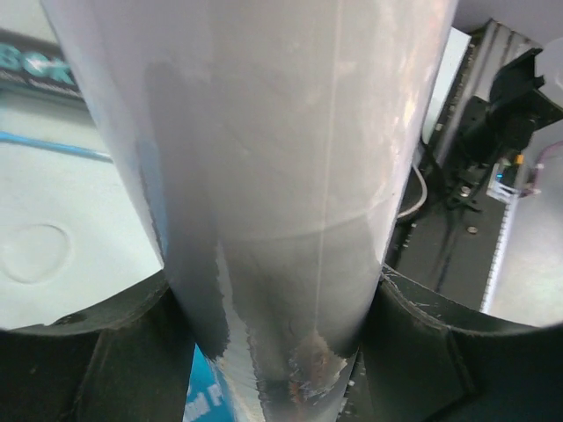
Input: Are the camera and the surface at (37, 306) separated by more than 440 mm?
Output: No.
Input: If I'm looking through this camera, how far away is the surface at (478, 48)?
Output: 615 mm.
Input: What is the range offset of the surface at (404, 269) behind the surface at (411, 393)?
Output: 350 mm.
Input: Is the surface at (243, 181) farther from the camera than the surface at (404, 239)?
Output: No.
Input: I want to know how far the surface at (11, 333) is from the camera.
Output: 42 mm.
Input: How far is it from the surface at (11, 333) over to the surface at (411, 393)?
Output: 79 mm.
